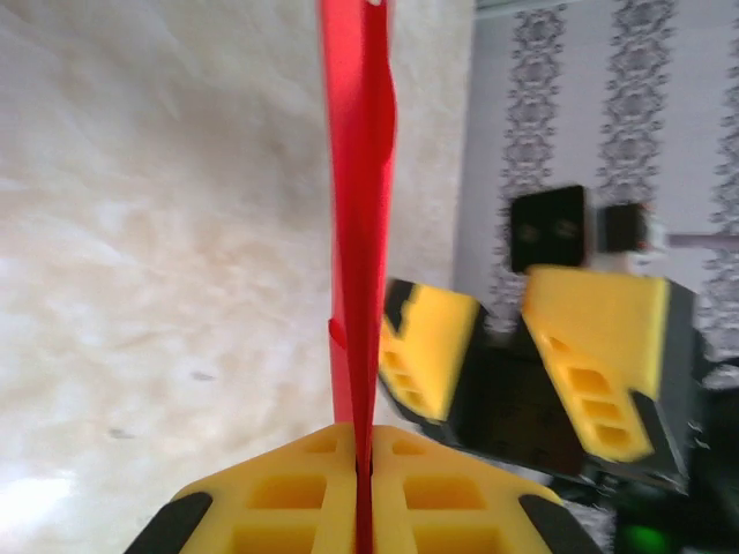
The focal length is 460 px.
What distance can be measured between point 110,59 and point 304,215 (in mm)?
159

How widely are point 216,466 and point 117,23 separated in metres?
0.24

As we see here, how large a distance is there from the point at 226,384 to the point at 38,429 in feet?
0.35

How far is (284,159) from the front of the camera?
12.12 inches

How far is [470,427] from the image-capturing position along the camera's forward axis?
0.20m

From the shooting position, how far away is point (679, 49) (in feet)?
1.91

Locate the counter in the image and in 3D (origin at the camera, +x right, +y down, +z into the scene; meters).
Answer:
[140,231], at (-0.108, -0.024, 0.220)

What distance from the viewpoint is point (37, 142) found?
0.18 metres

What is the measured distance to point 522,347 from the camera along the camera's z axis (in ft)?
0.66

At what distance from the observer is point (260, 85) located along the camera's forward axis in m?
0.28

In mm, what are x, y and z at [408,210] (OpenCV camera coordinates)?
(50, -76, 493)

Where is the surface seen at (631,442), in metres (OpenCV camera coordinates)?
(0.077, 0.046, 0.128)

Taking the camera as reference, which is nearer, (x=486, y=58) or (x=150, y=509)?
(x=150, y=509)

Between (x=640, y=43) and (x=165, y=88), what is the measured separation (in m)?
0.65

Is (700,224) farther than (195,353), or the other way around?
(700,224)

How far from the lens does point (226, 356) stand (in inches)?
10.97

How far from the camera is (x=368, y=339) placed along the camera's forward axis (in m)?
0.07

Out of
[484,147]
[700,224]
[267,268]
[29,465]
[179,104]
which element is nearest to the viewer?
[29,465]
